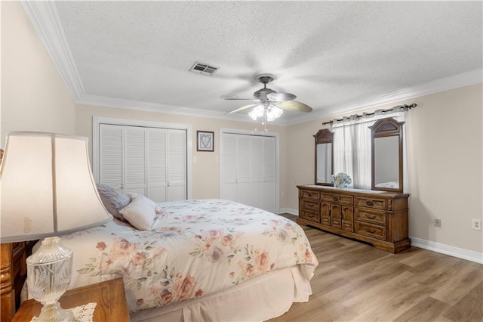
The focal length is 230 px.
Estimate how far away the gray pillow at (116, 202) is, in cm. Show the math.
Opposite edges: (96, 185), (131, 200)
Real size ≈ 32.8 cm
Size in pixels = √((131 - 96)² + (200 - 185)²) = 38 px
Depth = focal length · real size / size in pixels = 230 · 32.8 / 38 = 198.5 cm
